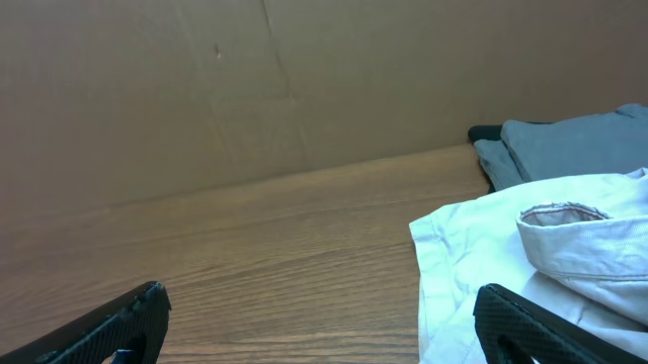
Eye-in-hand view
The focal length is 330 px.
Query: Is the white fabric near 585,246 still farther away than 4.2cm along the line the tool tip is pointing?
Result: Yes.
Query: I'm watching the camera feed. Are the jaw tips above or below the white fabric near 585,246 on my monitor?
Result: Below.
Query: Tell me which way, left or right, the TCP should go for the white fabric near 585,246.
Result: right
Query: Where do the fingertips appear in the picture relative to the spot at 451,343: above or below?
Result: Above.
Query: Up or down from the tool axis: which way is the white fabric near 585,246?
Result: Down.
